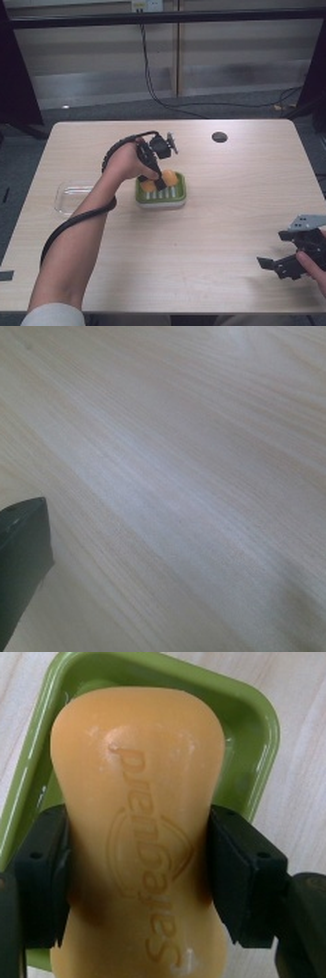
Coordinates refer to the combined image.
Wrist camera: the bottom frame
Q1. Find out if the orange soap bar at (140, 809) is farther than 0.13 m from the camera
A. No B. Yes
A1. A

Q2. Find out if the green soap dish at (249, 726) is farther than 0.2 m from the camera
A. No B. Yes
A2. A

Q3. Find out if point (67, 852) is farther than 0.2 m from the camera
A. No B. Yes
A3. A

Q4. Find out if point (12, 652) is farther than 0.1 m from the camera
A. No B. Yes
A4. B

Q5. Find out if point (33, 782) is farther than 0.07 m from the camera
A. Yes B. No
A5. A

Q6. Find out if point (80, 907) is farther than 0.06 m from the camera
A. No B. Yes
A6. B

